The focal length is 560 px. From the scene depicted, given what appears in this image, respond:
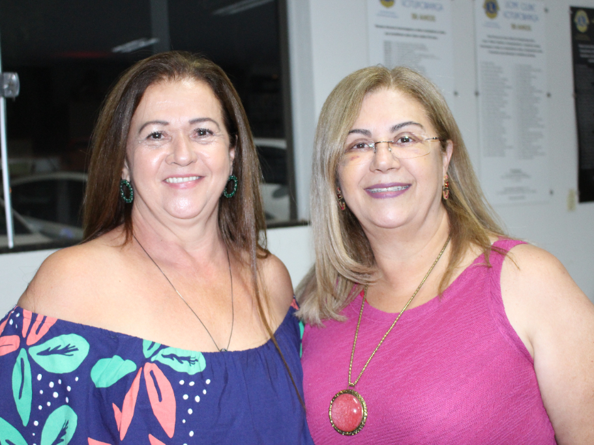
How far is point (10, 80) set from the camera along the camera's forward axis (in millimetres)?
2398

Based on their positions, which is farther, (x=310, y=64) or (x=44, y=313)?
(x=310, y=64)

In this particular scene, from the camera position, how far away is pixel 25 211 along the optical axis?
2.51 metres

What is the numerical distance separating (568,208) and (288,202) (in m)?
2.00

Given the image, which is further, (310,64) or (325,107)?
(310,64)

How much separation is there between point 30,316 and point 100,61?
1.70 metres

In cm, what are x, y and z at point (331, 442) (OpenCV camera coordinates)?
(10, 62, 158)

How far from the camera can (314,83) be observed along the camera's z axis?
286cm

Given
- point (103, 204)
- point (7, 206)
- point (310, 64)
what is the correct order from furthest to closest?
point (310, 64), point (7, 206), point (103, 204)

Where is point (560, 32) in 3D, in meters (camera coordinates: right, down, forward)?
(1.75, -1.26, 3.66)

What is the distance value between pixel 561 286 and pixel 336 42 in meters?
1.91

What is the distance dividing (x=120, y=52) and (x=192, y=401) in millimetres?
1978

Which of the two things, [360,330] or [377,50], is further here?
[377,50]

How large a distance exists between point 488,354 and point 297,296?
0.81 metres

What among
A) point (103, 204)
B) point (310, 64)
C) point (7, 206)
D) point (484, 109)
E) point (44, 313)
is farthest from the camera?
point (484, 109)

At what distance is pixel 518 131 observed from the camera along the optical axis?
3518mm

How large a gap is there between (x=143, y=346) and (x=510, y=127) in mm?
2839

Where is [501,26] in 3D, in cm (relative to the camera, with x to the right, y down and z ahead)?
(127, -121, 342)

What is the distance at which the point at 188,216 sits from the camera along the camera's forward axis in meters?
1.66

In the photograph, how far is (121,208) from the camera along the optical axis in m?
1.76

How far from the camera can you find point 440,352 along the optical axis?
147 centimetres

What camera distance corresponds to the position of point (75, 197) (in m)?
2.68

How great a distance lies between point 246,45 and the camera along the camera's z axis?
307 centimetres
